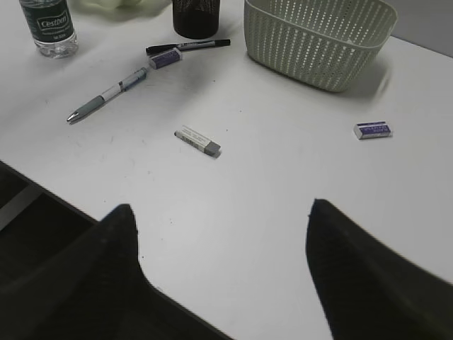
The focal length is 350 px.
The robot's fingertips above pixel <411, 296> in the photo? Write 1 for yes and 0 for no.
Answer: 1.
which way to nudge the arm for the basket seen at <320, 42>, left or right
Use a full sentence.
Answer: Relative to my fingers, the basket is on my right.
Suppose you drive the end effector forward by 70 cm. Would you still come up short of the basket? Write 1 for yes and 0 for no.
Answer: 0
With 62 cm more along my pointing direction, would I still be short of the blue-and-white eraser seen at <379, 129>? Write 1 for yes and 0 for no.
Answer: 0
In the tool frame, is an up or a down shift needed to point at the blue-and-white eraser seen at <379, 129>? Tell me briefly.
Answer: The gripper should go down.
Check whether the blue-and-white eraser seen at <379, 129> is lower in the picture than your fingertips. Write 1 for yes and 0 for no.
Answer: 0.
